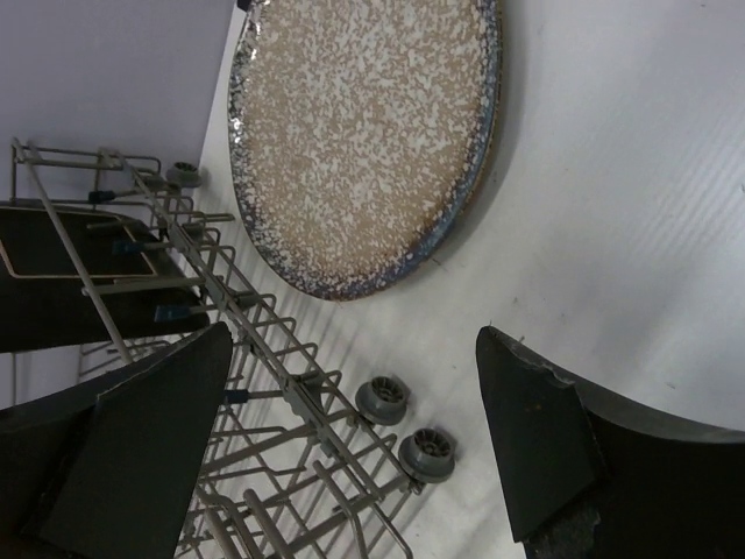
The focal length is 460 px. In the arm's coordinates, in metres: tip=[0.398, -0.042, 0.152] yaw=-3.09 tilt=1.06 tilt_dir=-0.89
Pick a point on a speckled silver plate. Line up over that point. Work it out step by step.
Speckled silver plate: pixel (319, 284)
Going straight down, the gripper lands at: (542, 301)
Error right in the image: about -0.167 m
Error up in the image: about -0.003 m
Image right, in the arm's axes = (cos(yaw), sin(yaw)) = (cos(-3.09), sin(-3.09)) = (-0.999, -0.052)
Image up, in the arm's axes = (-sin(yaw), cos(yaw)) = (0.052, -0.999)
Move = error right * image right + error up * image up = -0.167 * (-0.999, -0.052) + (-0.003) * (0.052, -0.999) = (0.167, 0.012) m
New position = tip + move = (0.398, -0.042) + (0.167, 0.012) = (0.565, -0.030) m
Distance to move = sqrt(0.167^2 + 0.012^2) = 0.167 m
Lined up before the move (within 0.02 m)? 0.167 >= 0.02, so no
